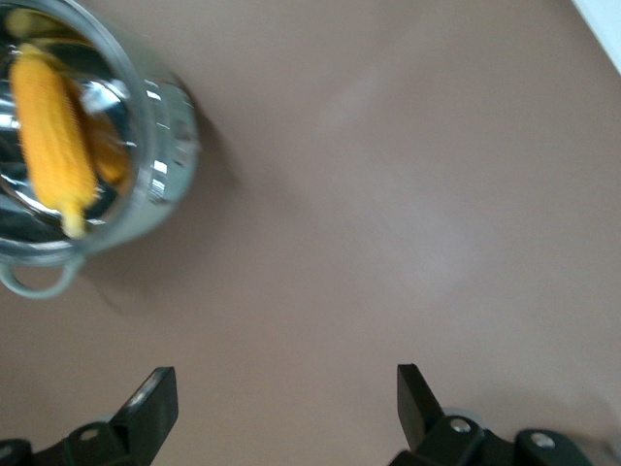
From where this photo was taken, how far away is pixel (50, 145), in centimeters? Just the number.
33.9
the depth at pixel (575, 156), in centimeters? Just the number.
45.2
From the camera, how far is pixel (603, 352), in centimeters? Just the number.
50.3
What is the depth value of pixel (382, 270), in centimeters? Just the number.
48.0
what depth is pixel (596, 320) at
(in centimeters) Just the number.
49.4
Which one is closer to the lens, pixel (41, 303) or pixel (114, 442), in this image?
pixel (114, 442)
